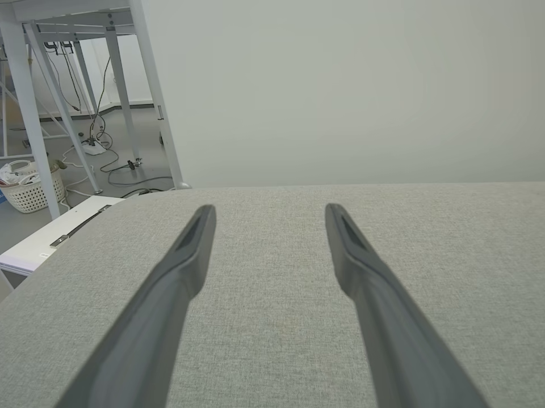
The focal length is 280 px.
Q: Which is further into the scene, pixel 318,285 or pixel 331,120?
A: pixel 331,120
Q: Which is further into the scene, pixel 385,223 or pixel 33,322?
A: pixel 385,223
Q: Which is further into the scene, pixel 70,88 or pixel 155,225?
A: pixel 70,88
Q: Distance of pixel 155,225 relative to pixel 33,322 (cm)?
A: 17.3
